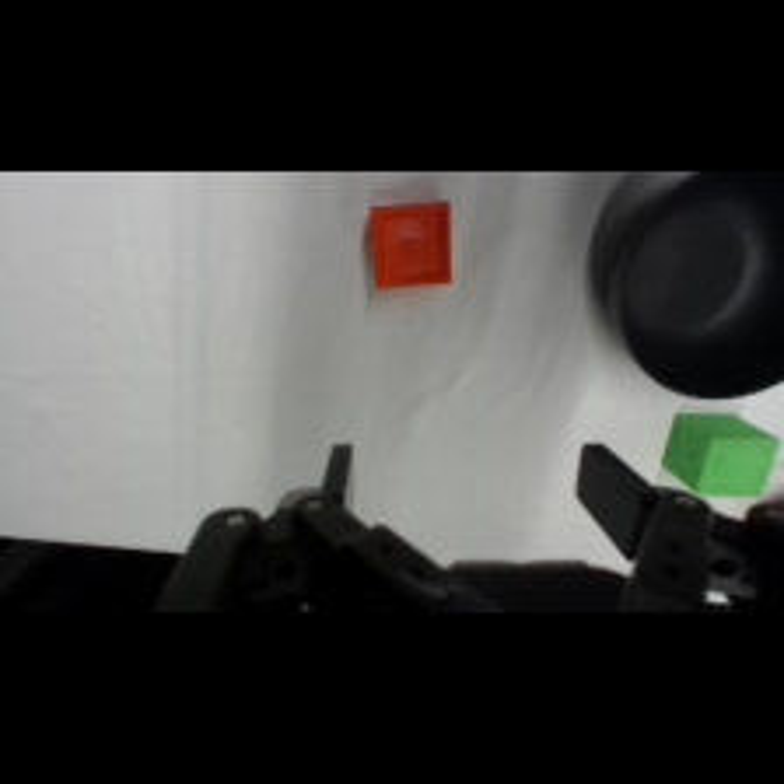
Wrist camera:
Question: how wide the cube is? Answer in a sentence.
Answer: The width of the cube is 5.4 cm.

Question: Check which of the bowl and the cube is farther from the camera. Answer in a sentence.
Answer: Ranking the bowl and the cube by depth, the farther comes out as the bowl.

